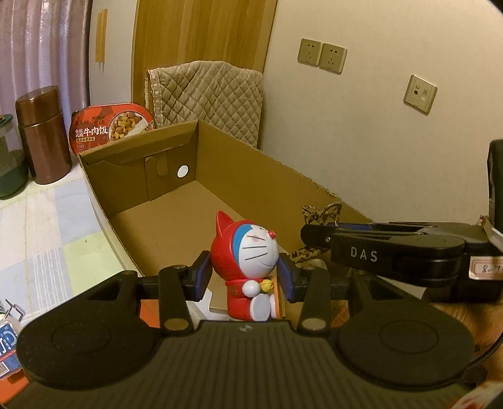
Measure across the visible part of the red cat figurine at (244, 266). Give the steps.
Real size ≈ 3.7 cm
Edge pixels: (212, 265), (274, 267)
Size in pixels = √((274 − 212)² + (267 − 265)²) = 62 px
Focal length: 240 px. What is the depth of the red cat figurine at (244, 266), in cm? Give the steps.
Distance = focal length × real size / size in pixels = 240 × 3.7 / 62 = 14.3 cm
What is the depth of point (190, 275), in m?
0.107
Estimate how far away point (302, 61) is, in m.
0.680
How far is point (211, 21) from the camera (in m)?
0.533
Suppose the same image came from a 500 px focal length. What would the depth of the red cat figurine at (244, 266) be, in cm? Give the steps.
Distance = focal length × real size / size in pixels = 500 × 3.7 / 62 = 29.8 cm
